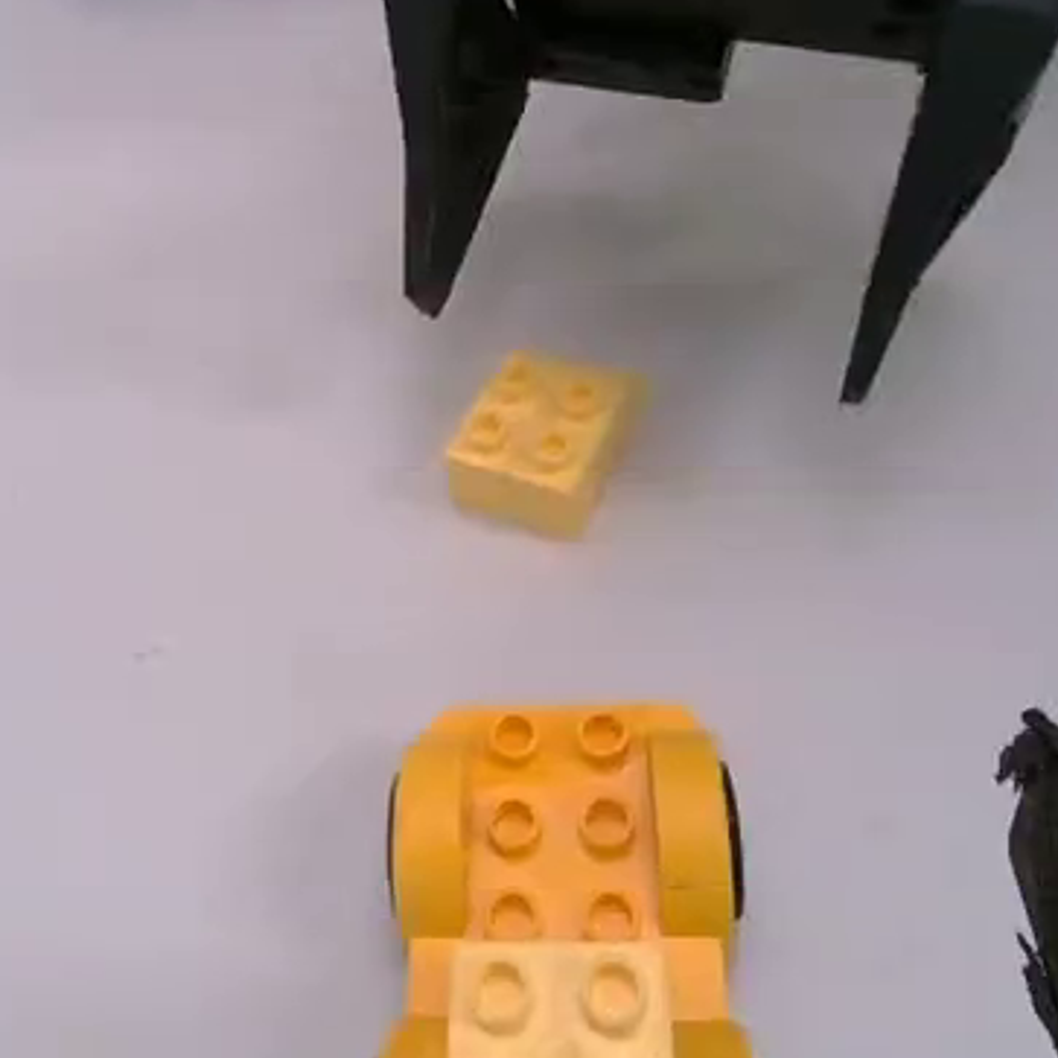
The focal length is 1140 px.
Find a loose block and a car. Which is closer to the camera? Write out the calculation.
Loose block: at (546, 444), depth ≈ 25.8 cm
Car: at (563, 840), depth ≈ 19.2 cm
Comparison: 19.2 < 25.8
Closer: car
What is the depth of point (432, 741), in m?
0.20
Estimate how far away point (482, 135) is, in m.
0.27
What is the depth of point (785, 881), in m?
0.21
